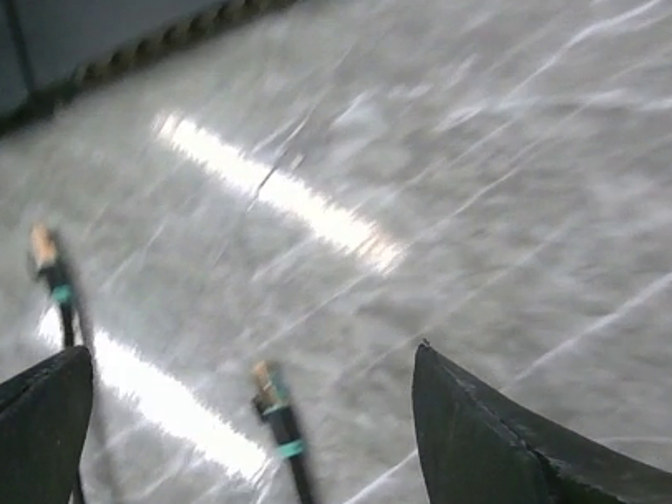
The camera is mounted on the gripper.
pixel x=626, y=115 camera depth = 30 cm
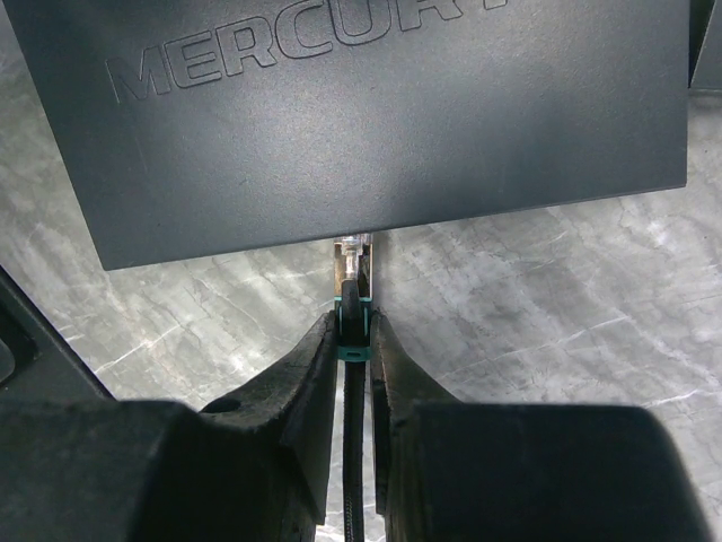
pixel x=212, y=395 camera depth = 18 cm
